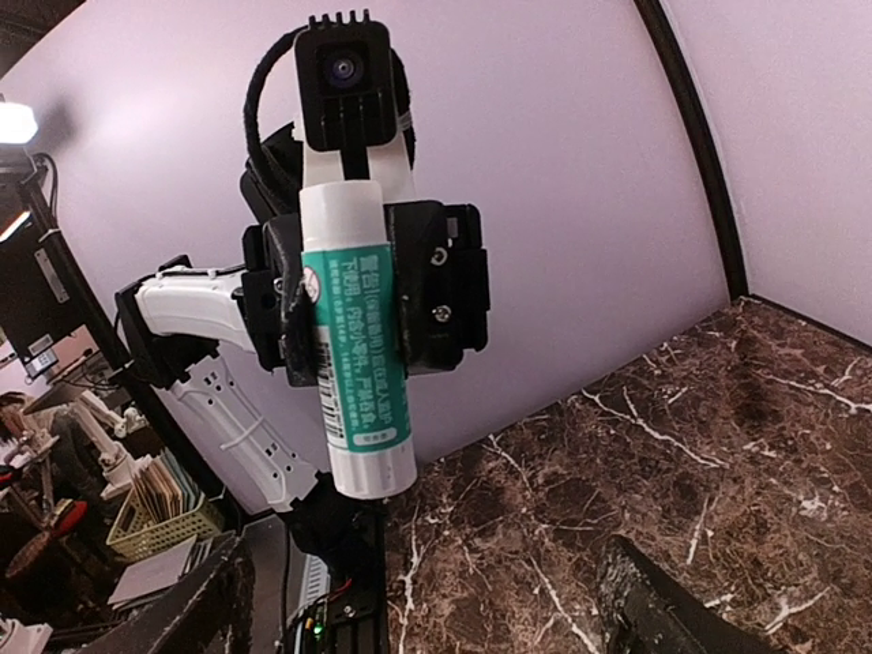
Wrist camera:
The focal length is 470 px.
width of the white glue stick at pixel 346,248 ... 20mm
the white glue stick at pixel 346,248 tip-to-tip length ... 81mm
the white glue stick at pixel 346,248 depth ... 108mm
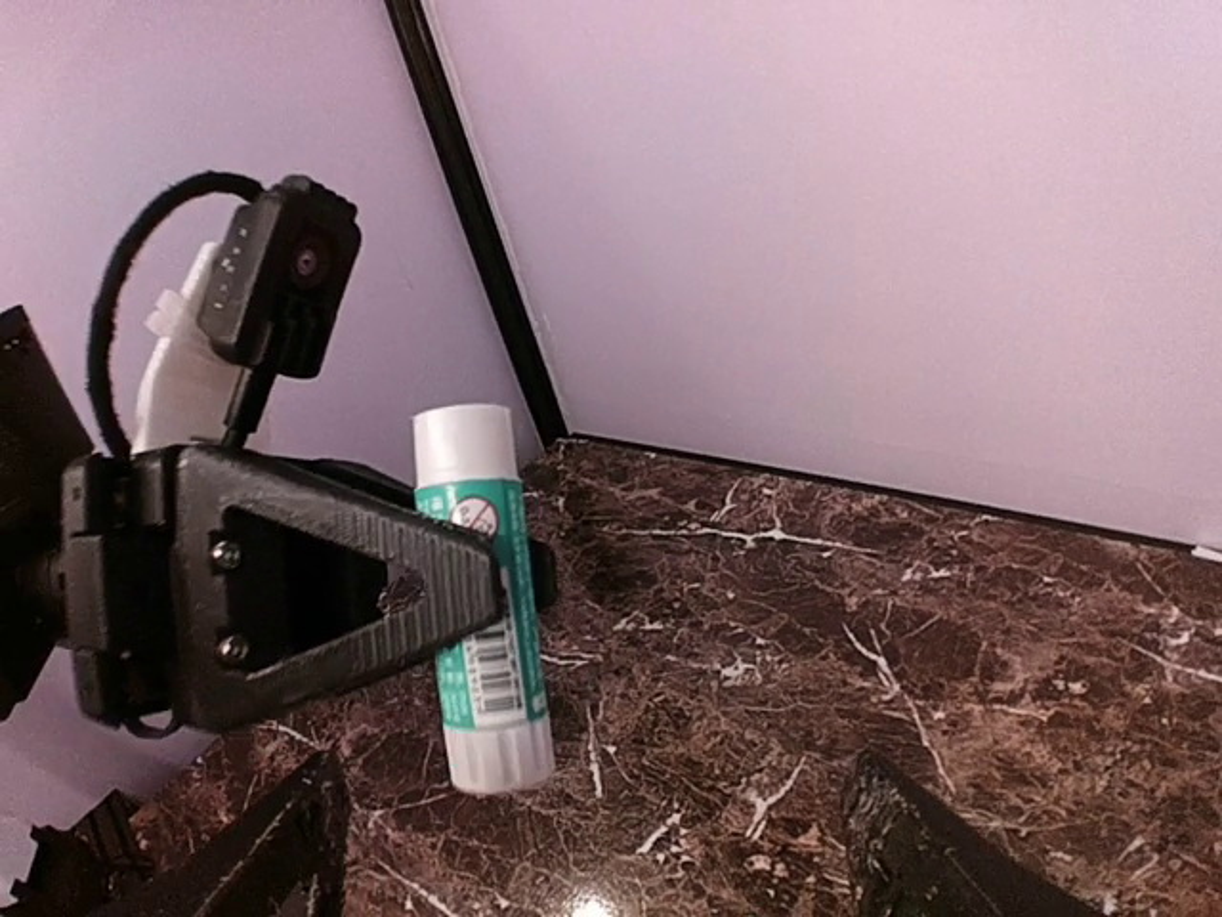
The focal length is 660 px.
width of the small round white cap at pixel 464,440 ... 20mm
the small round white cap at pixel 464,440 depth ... 130mm
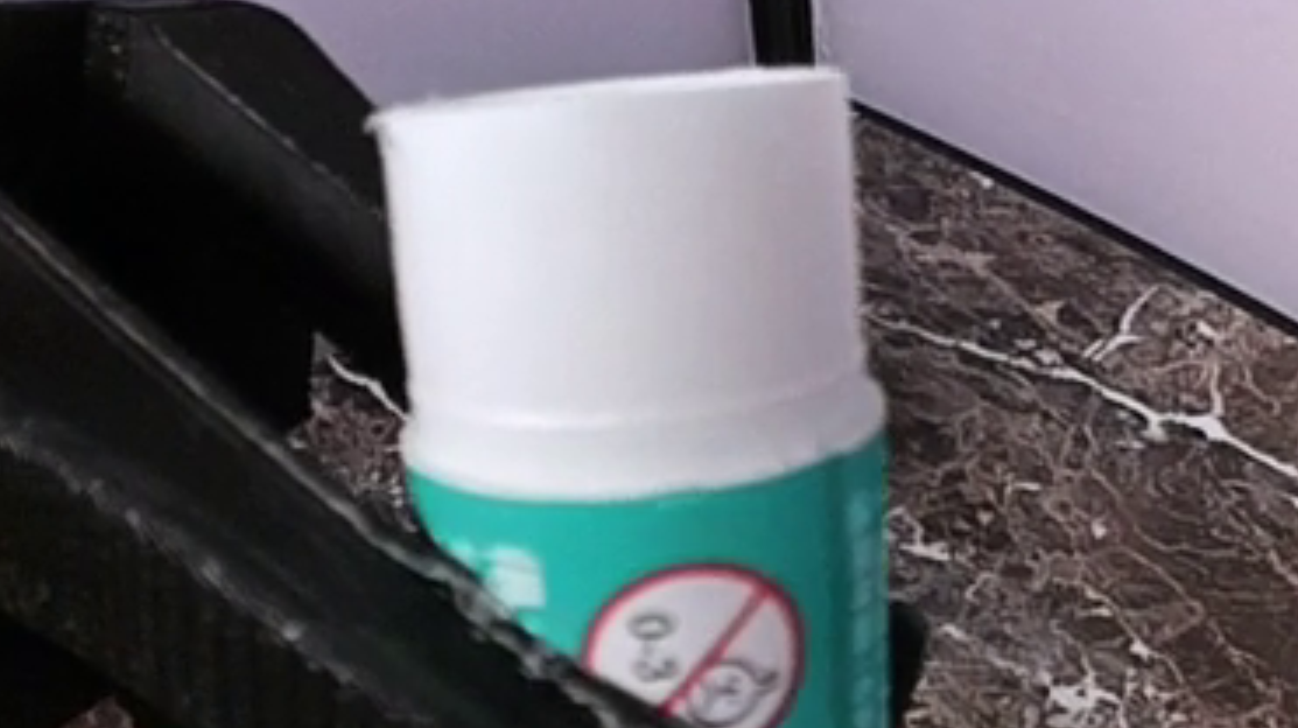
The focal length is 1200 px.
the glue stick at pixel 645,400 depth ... 50mm
